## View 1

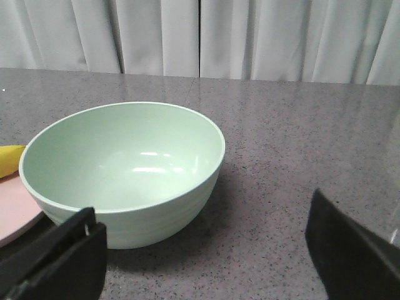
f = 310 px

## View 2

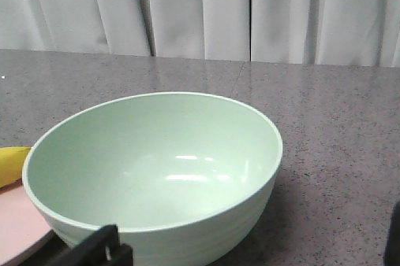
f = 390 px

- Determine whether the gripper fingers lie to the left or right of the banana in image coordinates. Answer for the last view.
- right
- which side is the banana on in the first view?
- left
